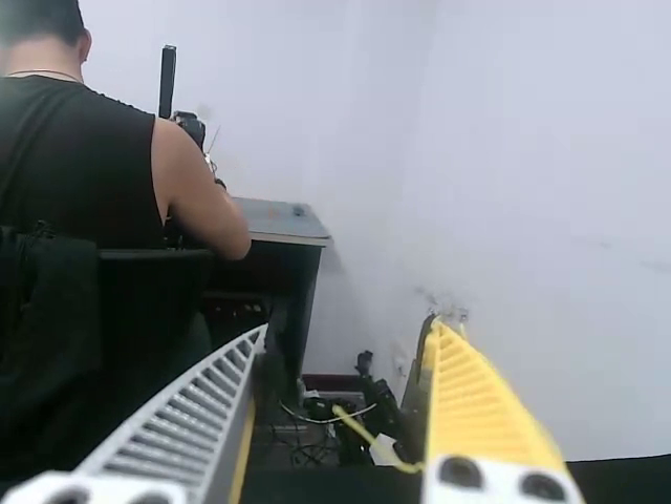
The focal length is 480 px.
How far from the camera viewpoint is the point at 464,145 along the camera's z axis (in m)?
1.356

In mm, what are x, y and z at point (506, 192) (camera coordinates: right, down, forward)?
(443, -128, 1150)

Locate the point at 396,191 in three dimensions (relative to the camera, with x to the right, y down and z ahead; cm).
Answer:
(28.0, -20.6, 180.2)

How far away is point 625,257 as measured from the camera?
815 mm

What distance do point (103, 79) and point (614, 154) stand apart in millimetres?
1645

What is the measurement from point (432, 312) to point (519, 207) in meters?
0.488

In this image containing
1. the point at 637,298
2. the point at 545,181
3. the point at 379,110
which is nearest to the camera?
the point at 637,298

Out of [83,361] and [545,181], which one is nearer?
[83,361]

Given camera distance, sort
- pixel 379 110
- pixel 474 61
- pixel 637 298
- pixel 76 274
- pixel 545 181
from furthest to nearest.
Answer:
pixel 379 110 > pixel 474 61 > pixel 545 181 > pixel 637 298 > pixel 76 274

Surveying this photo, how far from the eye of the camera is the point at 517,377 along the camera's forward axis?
1.066 metres

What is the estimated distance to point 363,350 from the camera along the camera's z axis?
1983 millimetres

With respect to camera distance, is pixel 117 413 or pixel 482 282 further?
pixel 482 282

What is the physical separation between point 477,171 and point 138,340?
0.956 meters

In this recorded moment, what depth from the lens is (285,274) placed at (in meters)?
1.775

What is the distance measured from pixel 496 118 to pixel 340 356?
1.169 m

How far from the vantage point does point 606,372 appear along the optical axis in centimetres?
84.1

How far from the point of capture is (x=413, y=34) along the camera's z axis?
1.656 m

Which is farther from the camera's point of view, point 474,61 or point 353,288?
point 353,288

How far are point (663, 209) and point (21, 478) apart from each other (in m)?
1.008

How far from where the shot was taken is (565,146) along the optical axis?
97.1 cm

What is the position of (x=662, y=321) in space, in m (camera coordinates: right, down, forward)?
(0.530, 0.118, 0.746)

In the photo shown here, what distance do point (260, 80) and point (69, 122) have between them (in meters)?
1.168

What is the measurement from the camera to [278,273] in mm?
1773
